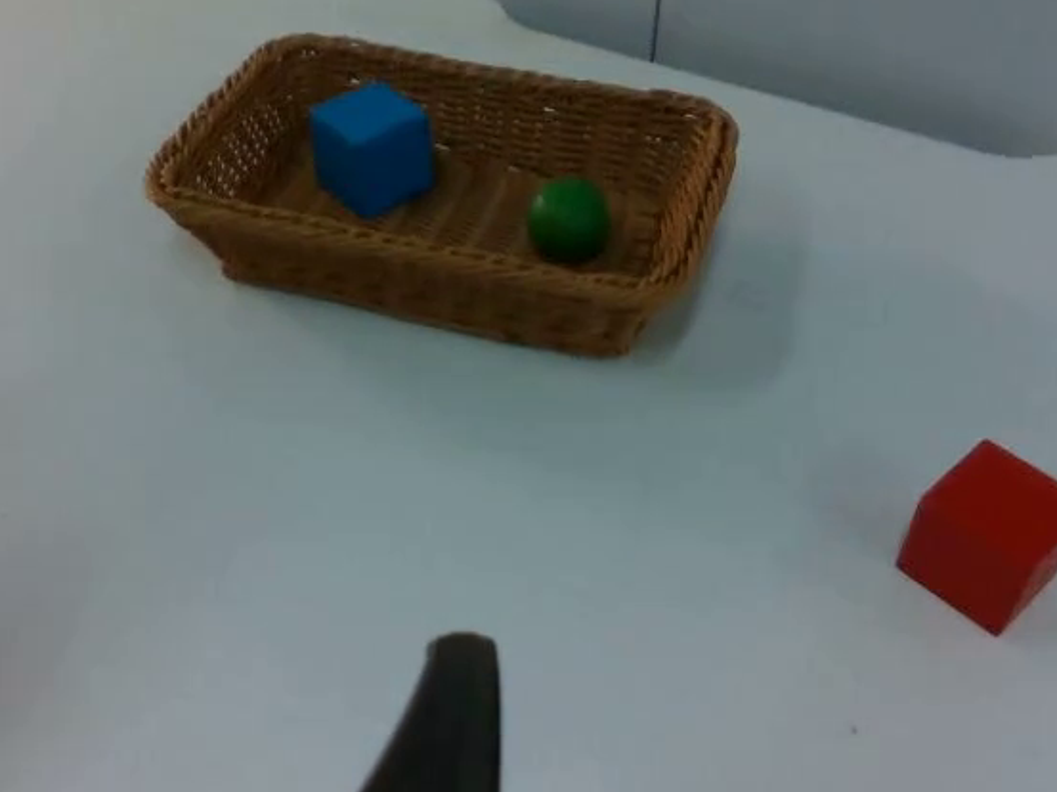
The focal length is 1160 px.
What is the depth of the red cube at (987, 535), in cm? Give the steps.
True size ~ 6.6 cm
Endpoints: (943, 599), (1036, 468)
Size in pixels = sqrt((1036 - 943)**2 + (599 - 468)**2) = 161 px
Depth = focal length * true size / size in pixels = 1160 * 6.6 / 161 = 47.6 cm
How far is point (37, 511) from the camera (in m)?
0.548
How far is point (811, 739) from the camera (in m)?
0.453
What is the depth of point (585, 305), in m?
0.563
